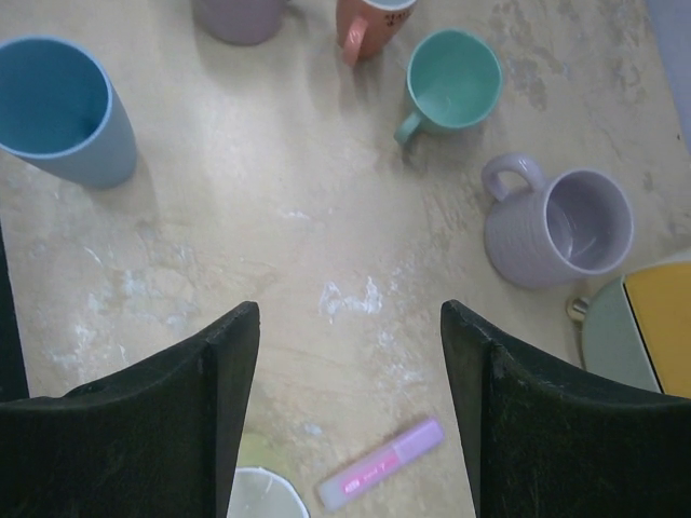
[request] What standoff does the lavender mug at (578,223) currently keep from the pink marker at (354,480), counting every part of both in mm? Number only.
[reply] 147
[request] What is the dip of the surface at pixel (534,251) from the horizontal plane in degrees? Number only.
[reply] 86
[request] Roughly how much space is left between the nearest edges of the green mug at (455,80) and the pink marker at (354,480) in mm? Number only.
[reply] 241
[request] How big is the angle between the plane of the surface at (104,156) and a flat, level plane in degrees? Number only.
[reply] 84
